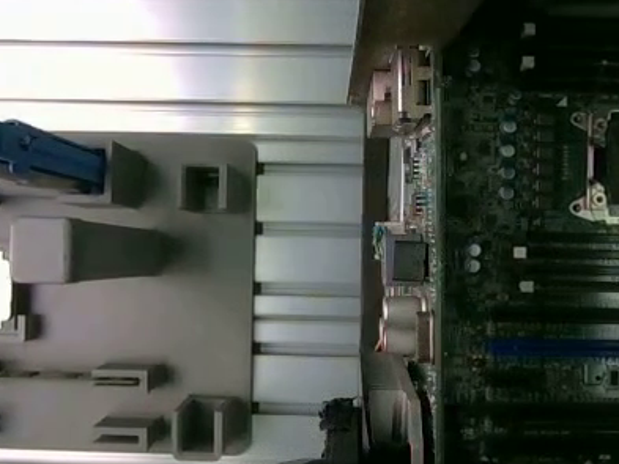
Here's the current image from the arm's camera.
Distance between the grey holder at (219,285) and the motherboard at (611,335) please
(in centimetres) 25.3 centimeters
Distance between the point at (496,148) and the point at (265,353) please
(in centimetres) 20.1 centimeters
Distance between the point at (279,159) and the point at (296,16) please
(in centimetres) 9.6 centimeters
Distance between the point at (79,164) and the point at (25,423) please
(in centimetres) 18.9 centimeters
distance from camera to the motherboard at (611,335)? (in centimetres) 37.2 centimeters
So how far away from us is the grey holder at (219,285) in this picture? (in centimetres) 41.4 centimeters
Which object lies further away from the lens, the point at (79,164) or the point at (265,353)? the point at (265,353)
